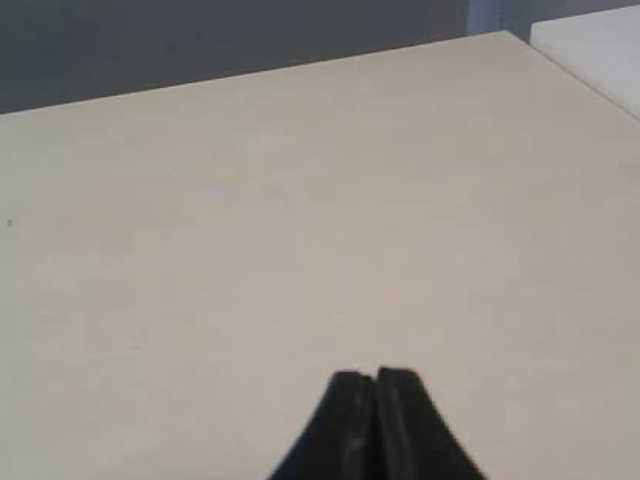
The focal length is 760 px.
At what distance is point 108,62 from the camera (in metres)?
0.801

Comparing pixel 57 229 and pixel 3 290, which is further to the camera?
pixel 57 229

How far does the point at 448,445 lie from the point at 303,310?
0.325 m

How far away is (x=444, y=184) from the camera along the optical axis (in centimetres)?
51.0

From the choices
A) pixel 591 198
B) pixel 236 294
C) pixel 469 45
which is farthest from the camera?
pixel 469 45

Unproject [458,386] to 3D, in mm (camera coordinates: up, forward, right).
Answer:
(-70, 360, 66)

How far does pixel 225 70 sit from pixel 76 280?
0.445 metres

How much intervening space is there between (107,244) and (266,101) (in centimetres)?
21.2

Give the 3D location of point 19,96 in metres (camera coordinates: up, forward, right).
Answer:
(0.144, 0.789, -0.299)

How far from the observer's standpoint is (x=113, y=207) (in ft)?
1.697

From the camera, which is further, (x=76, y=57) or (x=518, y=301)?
(x=76, y=57)

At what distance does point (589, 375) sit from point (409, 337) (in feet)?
0.297

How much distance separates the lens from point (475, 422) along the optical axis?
342 mm

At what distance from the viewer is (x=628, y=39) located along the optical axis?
687 mm

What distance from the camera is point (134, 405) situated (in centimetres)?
37.0

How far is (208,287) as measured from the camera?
439 millimetres

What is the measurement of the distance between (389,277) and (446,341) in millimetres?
62

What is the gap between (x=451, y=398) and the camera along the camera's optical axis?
35.5cm

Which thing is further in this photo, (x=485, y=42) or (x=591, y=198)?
(x=485, y=42)

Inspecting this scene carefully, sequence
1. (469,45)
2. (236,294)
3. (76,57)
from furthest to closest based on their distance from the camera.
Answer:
(76,57), (469,45), (236,294)

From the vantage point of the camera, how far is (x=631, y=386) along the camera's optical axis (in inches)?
13.81

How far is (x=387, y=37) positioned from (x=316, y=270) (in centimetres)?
54.0

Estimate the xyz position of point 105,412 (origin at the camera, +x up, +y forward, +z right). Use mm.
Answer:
(-80, 368, -99)
